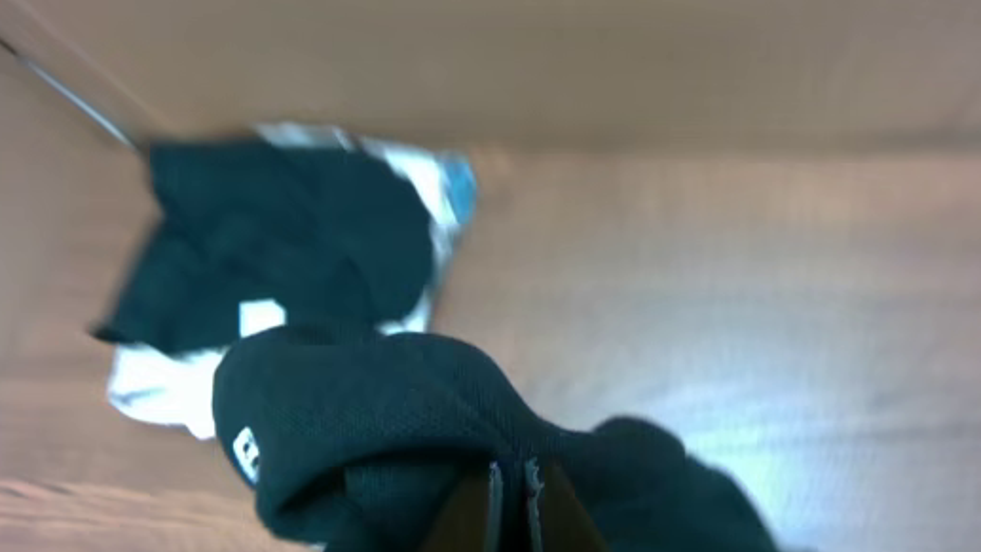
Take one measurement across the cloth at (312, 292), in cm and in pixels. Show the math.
Actual span ≈ 25.6 cm
Edge pixels: (151, 242), (424, 328)
Apparent span = √((424 - 151)² + (328 - 242)²) = 286 px
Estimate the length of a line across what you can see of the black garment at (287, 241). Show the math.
Actual span ≈ 25.8 cm
Edge pixels: (142, 250), (428, 234)
Apparent span = √((428 - 142)² + (250 - 234)²) = 286 px
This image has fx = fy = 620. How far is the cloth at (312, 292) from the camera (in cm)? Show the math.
Depth = focal length · actual span / apparent span = 620 · 25.6 / 286 = 55.5 cm
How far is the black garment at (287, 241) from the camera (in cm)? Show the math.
Depth = focal length · actual span / apparent span = 620 · 25.8 / 286 = 55.9 cm
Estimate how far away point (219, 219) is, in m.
0.530
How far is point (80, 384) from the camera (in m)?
0.598
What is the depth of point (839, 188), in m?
0.609
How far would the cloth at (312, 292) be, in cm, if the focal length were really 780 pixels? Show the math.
Depth = focal length · actual span / apparent span = 780 · 25.6 / 286 = 69.8 cm
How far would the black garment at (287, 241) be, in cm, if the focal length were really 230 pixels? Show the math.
Depth = focal length · actual span / apparent span = 230 · 25.8 / 286 = 20.7 cm
